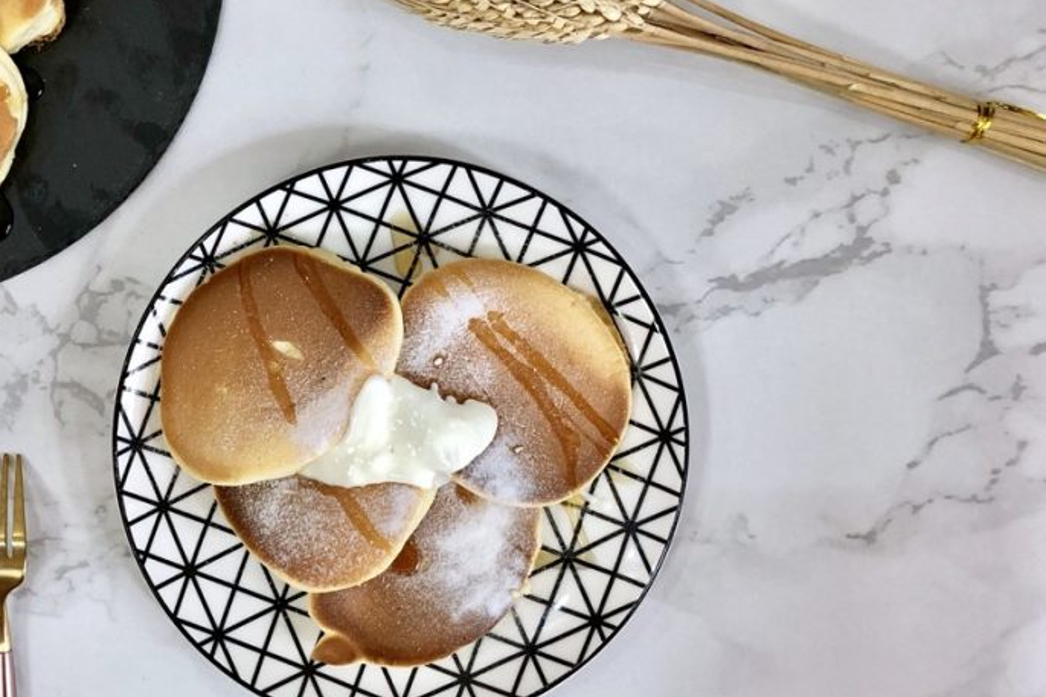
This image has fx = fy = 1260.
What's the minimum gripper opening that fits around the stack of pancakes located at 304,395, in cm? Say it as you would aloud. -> seventeen centimetres
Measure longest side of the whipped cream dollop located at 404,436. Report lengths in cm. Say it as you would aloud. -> eight centimetres
